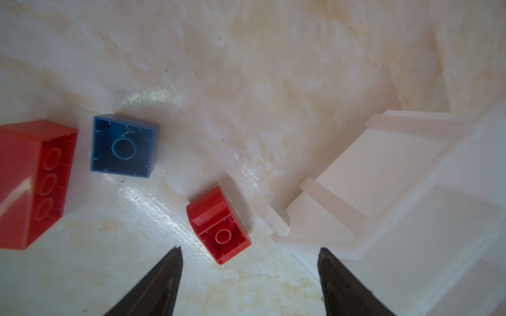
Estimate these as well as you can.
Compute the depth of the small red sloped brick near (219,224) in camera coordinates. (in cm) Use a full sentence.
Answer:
As far as I can tell, the small red sloped brick near (219,224) is 14.9 cm from the camera.
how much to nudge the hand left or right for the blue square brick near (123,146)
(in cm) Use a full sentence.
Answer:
The side offset from the fingertips to the blue square brick near (123,146) works out to 7.8 cm left.
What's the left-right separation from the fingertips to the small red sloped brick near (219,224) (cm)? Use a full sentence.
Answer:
The TCP must translate sideways to align with the small red sloped brick near (219,224), by 2.4 cm left.
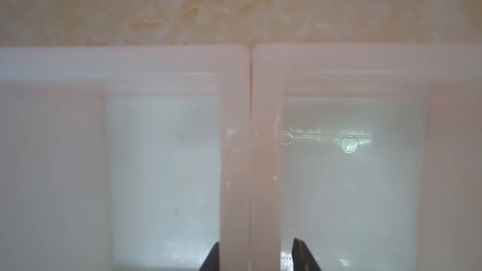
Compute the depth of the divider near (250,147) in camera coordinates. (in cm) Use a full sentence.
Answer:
As far as I can tell, the divider near (250,147) is 7.1 cm from the camera.
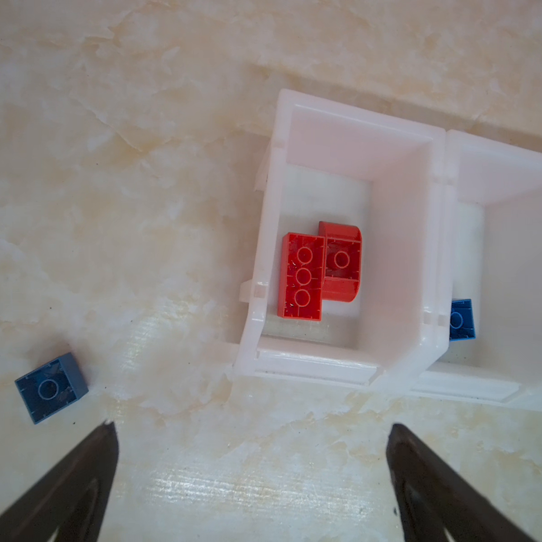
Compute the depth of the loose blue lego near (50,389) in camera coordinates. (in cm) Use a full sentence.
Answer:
As far as I can tell, the loose blue lego near (50,389) is 21.3 cm from the camera.
